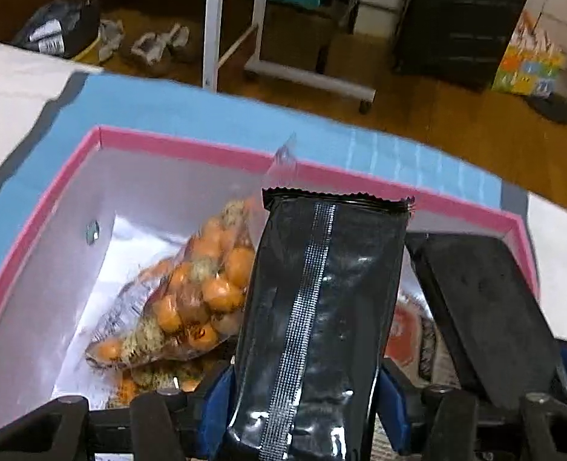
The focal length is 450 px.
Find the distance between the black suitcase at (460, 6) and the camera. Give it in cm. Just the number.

119.5

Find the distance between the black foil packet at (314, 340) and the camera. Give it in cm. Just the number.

13.8

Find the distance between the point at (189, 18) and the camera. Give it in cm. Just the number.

142.0

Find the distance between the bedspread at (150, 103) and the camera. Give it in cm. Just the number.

46.6

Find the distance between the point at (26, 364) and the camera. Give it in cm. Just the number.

22.4

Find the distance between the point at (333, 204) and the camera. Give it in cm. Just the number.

16.6

